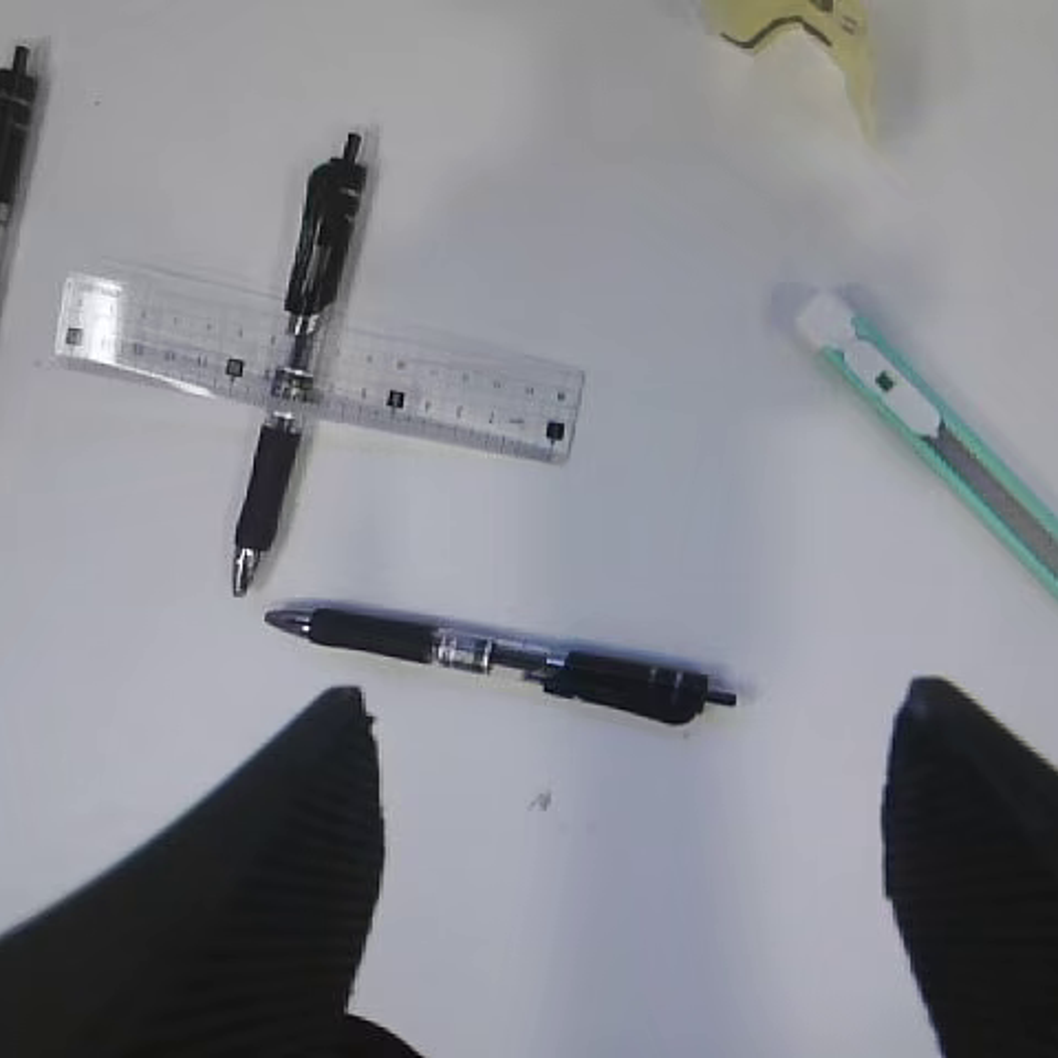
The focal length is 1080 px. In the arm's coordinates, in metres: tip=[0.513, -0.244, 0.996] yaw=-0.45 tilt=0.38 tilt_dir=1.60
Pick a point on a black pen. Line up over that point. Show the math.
Black pen: at (5, 109)
Where the gripper would land: (736, 512)
Gap right in the image: about -0.235 m
Gap up in the image: about 0.125 m
Image right, in the arm's axes = (cos(yaw), sin(yaw)) = (cos(-0.45), sin(-0.45)) = (0.900, -0.435)
Image up, in the arm's axes = (-sin(yaw), cos(yaw)) = (0.435, 0.900)
Move = gap right * image right + gap up * image up = -0.235 * (0.900, -0.435) + 0.125 * (0.435, 0.900) = (-0.157, 0.215) m
Goal = tip + move = (0.513, -0.244) + (-0.157, 0.215) = (0.356, -0.029) m
Length of the move = sqrt((-0.157)^2 + 0.215^2) = 0.266 m
Lined up before the move (within 0.02 m)? 0.266 >= 0.02, so no
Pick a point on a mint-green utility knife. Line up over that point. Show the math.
Mint-green utility knife: at (854, 347)
Where the gripper would land: (736, 512)
Gap right in the image: about 0.033 m
Gap up in the image: about 0.048 m
Image right, in the arm's axes = (cos(yaw), sin(yaw)) = (cos(-0.45), sin(-0.45)) = (0.900, -0.435)
Image up, in the arm's axes = (-sin(yaw), cos(yaw)) = (0.435, 0.900)
Move = gap right * image right + gap up * image up = 0.033 * (0.900, -0.435) + 0.048 * (0.435, 0.900) = (0.051, 0.029) m
Goal = tip + move = (0.513, -0.244) + (0.051, 0.029) = (0.564, -0.215) m
Length of the move = sqrt(0.051^2 + 0.029^2) = 0.059 m
Lined up before the move (within 0.02 m)? 0.059 >= 0.02, so no
